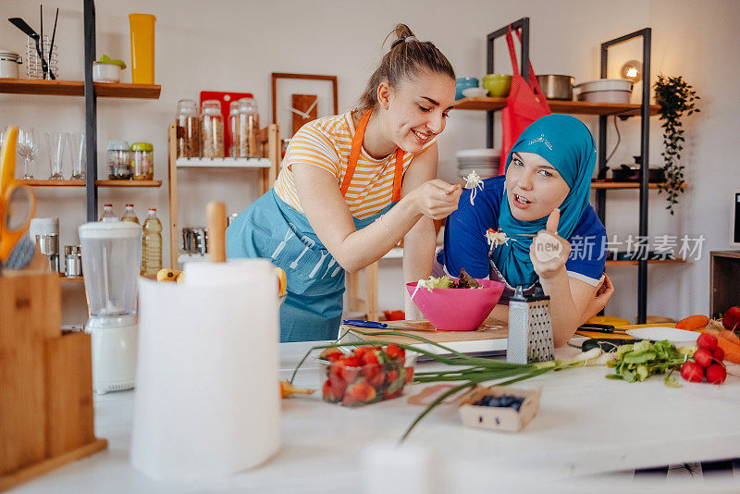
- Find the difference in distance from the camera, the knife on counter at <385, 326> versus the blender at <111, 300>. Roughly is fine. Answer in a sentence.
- In this image, the knife on counter at <385, 326> is behind the blender at <111, 300> by roughly 0.4 m.
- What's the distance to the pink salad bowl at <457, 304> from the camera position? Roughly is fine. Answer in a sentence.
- Seen from the camera, the pink salad bowl at <457, 304> lies at a depth of 2.1 m.
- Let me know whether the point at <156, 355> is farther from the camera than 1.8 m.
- No.
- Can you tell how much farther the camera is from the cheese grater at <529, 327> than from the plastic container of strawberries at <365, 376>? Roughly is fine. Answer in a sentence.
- With the plastic container of strawberries at <365, 376> set to zero depth, the cheese grater at <529, 327> sits at 0.3 m.
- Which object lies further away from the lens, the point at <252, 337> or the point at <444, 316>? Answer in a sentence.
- When the point at <252, 337> and the point at <444, 316> are compared by camera distance, the farther is the point at <444, 316>.
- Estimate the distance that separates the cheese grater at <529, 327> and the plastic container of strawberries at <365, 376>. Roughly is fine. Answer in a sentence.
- The Euclidean distance from the cheese grater at <529, 327> to the plastic container of strawberries at <365, 376> measures 0.4 m.
